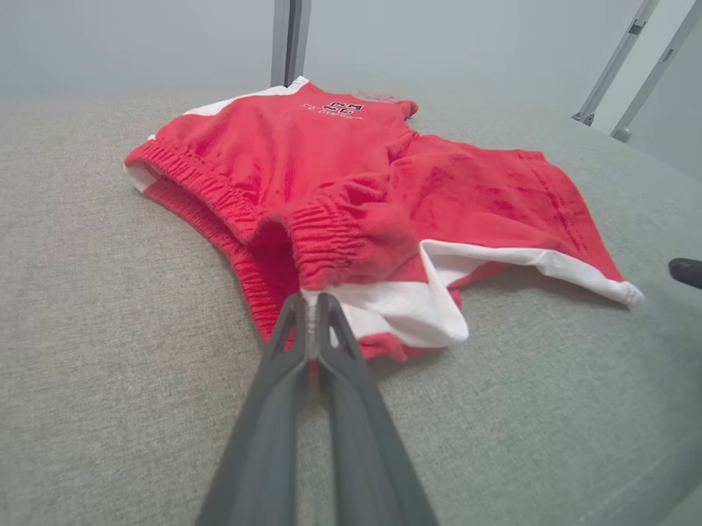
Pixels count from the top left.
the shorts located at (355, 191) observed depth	13 cm
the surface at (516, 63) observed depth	93 cm
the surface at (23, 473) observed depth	11 cm
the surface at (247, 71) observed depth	64 cm
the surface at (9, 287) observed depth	14 cm
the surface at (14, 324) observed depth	13 cm
